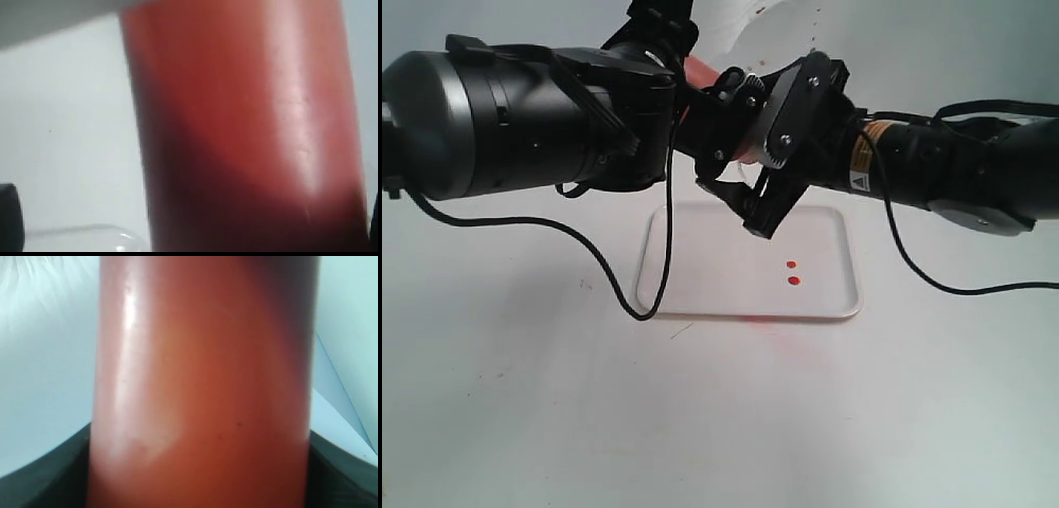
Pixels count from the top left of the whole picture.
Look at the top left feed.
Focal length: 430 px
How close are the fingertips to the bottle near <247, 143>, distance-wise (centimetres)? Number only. 4.1
